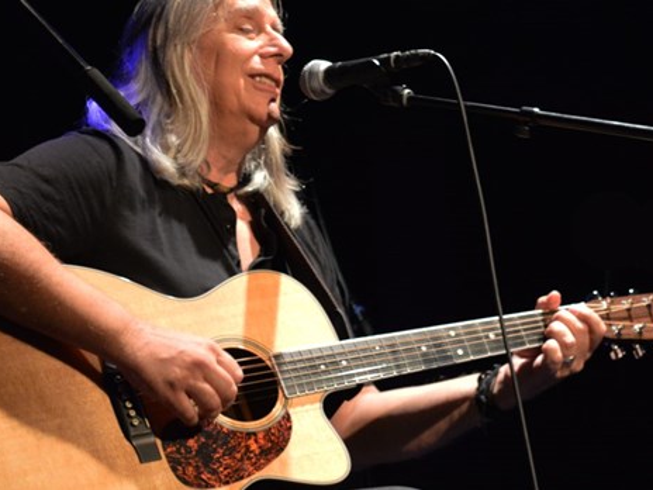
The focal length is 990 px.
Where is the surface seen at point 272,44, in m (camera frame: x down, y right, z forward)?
(-0.60, -0.16, 2.95)

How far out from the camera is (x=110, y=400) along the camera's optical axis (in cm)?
225

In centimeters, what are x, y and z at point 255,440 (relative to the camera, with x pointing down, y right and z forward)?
(48, -17, 242)

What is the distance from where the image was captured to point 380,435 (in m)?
2.98

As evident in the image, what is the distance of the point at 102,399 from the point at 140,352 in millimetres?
137

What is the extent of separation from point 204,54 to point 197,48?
0.03 metres

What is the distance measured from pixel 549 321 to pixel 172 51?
1.38m

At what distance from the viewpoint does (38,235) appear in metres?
2.38

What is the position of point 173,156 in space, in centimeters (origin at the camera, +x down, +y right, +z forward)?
(-25, -43, 281)

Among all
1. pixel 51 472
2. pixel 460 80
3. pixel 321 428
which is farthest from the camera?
pixel 460 80

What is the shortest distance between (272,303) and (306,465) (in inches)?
17.0

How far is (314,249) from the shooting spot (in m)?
3.10

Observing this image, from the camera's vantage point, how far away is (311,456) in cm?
251

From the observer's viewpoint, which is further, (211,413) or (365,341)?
(365,341)

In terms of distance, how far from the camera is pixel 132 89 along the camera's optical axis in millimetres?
3022

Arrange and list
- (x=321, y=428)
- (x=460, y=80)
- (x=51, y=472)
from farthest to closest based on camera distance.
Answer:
(x=460, y=80), (x=321, y=428), (x=51, y=472)

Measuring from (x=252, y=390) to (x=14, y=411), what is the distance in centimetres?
61

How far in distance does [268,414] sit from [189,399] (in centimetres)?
27

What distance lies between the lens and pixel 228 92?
9.60 ft

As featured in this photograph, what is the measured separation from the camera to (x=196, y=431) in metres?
2.32

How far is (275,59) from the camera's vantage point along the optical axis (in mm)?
2954

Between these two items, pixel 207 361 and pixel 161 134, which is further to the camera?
pixel 161 134

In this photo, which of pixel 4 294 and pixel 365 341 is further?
pixel 365 341
